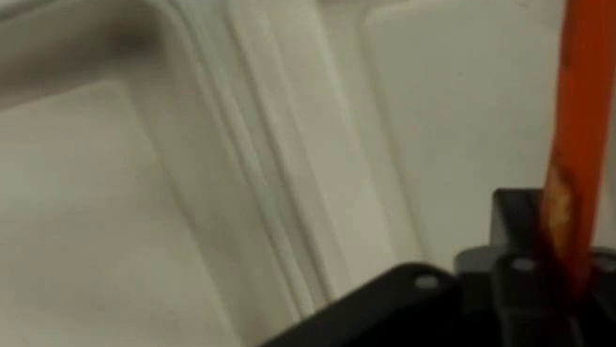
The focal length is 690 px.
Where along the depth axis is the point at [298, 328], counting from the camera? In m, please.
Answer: 0.108 m
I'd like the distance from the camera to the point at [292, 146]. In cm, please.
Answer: 22.7 cm
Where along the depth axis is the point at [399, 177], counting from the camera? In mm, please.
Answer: 257 mm
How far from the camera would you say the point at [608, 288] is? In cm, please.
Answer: 11.4 cm
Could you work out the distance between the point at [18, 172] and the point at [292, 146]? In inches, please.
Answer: 4.5 in
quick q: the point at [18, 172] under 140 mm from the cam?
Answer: Nope
